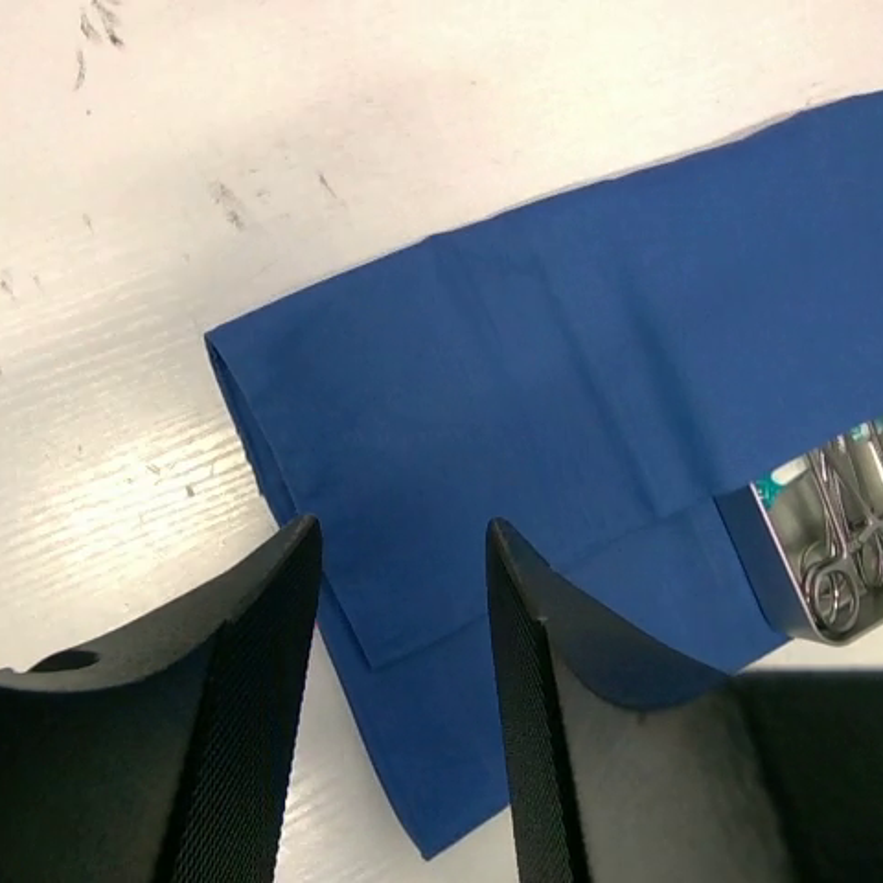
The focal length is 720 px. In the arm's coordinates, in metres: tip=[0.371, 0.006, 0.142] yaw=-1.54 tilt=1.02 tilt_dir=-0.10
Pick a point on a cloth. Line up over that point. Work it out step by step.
Cloth: at (585, 363)
Spot straight below the gripper: (348, 532)
Error right in the picture ≈ 0.098 m
Error up in the picture ≈ 0.072 m
Picture right, in the arm's axes = (cos(yaw), sin(yaw)) = (cos(-1.54), sin(-1.54)) = (0.031, -1.000)
Picture up, in the arm's axes = (-sin(yaw), cos(yaw)) = (1.000, 0.031)
Move = error right * picture right + error up * picture up = 0.098 * (0.031, -1.000) + 0.072 * (1.000, 0.031) = (0.075, -0.096) m
Goal = tip + move = (0.371, 0.006) + (0.075, -0.096) = (0.446, -0.090) m
Length of the move = sqrt(0.075^2 + (-0.096)^2) = 0.122 m
Lined up before moving (within 0.02 m)? 0.122 >= 0.02, so no
